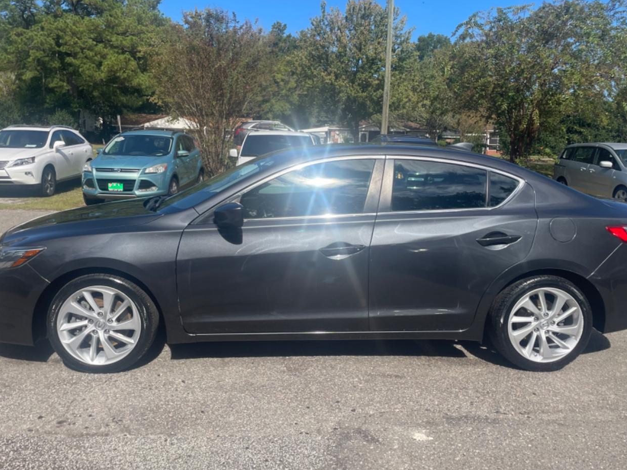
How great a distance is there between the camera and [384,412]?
3801 millimetres

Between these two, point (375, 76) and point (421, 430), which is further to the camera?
point (375, 76)

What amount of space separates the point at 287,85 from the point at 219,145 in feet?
131

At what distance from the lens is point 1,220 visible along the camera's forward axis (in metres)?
10.8

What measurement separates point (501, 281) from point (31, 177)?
1213cm

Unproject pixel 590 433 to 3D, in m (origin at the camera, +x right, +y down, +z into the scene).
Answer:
(1.65, 1.18, 3.59)

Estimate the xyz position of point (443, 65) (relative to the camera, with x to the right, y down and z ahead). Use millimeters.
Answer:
(4202, -5491, 19472)

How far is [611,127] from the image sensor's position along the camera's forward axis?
3063cm

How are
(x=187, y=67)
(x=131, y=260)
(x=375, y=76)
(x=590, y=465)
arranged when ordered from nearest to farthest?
1. (x=590, y=465)
2. (x=131, y=260)
3. (x=187, y=67)
4. (x=375, y=76)

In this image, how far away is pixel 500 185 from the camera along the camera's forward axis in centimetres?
453

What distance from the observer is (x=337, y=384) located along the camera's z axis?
4.19 meters

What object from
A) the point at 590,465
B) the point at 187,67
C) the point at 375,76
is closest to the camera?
the point at 590,465

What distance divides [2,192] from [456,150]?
13030mm

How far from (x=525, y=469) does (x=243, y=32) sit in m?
15.1

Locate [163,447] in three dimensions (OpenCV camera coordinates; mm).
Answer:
(-836, 1189, 3378)

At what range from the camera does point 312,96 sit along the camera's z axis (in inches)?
1584

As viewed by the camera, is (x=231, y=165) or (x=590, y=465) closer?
(x=590, y=465)

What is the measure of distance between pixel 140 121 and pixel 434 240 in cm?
5350

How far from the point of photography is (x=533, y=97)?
17.7m

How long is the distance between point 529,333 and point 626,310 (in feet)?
2.47

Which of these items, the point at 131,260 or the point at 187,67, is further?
the point at 187,67

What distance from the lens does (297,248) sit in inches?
165

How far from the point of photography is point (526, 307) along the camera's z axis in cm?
440
